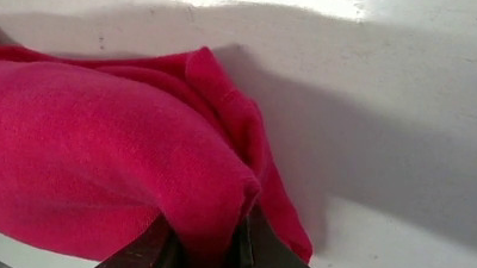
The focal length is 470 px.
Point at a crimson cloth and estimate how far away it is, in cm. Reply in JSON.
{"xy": [64, 154], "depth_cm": 13.9}
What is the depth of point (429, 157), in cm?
13.7
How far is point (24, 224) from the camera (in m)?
0.168
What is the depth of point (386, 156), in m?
0.144
